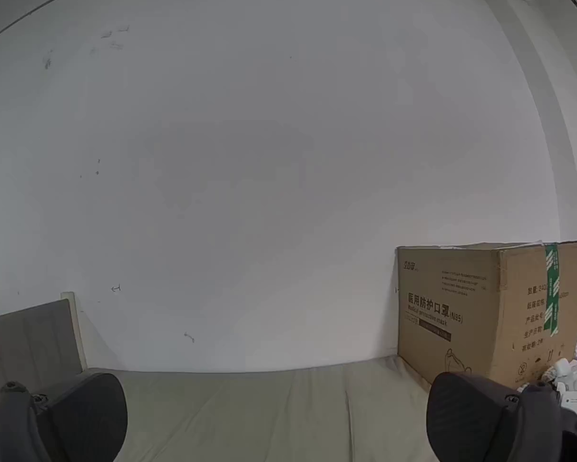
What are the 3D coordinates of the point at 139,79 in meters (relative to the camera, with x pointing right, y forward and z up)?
(-0.727, 1.079, 0.769)

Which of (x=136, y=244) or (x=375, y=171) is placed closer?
(x=136, y=244)

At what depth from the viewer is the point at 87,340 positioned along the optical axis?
0.979 meters

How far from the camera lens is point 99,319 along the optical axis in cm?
99.6

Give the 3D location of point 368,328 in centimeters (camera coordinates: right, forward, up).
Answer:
(35.5, 110.1, -42.3)

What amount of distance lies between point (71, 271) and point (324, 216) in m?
1.202

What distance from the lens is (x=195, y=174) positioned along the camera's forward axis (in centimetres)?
107.2

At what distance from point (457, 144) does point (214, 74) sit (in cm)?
123.7

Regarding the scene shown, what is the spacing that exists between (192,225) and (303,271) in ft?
1.617

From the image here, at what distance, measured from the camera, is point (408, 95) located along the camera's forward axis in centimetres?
117.1

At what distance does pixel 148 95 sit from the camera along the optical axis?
1077mm

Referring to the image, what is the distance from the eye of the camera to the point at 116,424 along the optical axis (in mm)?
68

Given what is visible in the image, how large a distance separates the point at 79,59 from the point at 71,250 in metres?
1.137

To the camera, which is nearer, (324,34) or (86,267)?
(86,267)

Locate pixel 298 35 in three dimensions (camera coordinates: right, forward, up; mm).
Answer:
(59, 1150, 996)

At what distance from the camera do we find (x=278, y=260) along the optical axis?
42.62 inches

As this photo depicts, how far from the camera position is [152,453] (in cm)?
47.8

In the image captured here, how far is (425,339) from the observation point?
0.879 meters

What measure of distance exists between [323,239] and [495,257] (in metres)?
0.669

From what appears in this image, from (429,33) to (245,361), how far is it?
2055 mm
